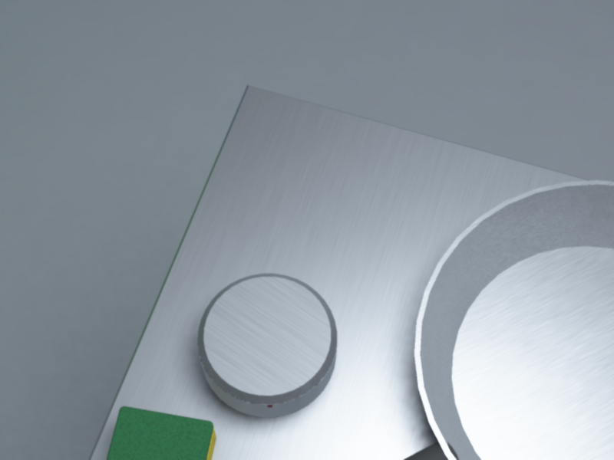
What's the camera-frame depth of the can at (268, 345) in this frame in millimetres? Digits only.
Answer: 663
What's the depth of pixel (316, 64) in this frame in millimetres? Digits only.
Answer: 1545
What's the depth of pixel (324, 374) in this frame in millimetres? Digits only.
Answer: 658
